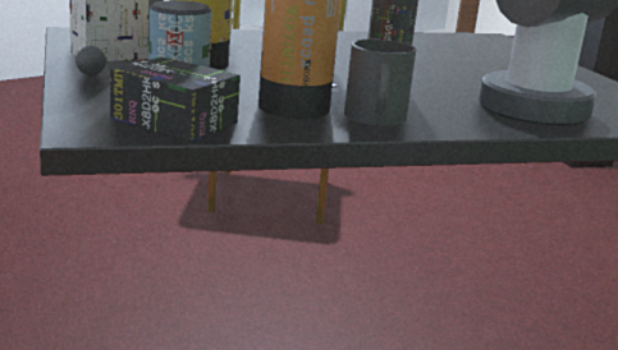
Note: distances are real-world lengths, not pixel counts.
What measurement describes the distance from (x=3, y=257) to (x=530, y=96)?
1.827m

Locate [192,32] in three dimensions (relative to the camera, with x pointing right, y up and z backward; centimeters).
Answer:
(-13.7, 16.7, -92.3)

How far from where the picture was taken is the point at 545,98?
0.973m

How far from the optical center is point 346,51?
4.195 ft

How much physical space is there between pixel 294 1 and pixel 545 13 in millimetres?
295

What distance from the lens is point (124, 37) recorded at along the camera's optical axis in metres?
1.101

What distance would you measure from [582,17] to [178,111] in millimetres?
501

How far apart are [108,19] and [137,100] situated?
28.7cm

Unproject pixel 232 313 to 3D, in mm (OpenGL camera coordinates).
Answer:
(-211, -380, -2165)

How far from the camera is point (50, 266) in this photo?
2.306 meters

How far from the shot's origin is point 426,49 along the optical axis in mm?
1344

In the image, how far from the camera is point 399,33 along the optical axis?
103.4 centimetres

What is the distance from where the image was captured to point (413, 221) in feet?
9.346

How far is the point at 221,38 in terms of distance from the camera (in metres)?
1.091
